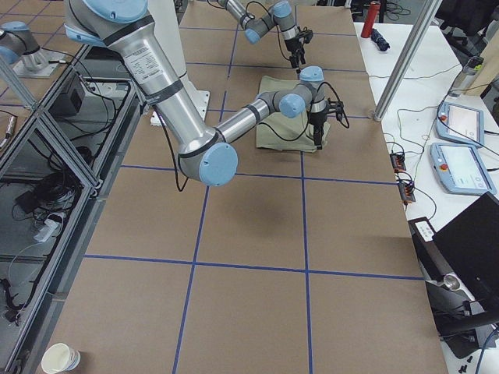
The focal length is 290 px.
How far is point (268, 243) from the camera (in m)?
1.063
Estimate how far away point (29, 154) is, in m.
2.230
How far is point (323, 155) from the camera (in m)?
1.311
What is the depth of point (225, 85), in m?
1.596
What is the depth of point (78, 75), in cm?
183.4
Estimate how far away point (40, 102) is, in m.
1.552
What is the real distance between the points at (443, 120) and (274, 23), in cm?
102.0
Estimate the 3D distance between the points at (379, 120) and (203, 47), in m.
1.144
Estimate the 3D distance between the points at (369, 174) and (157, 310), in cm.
98.3
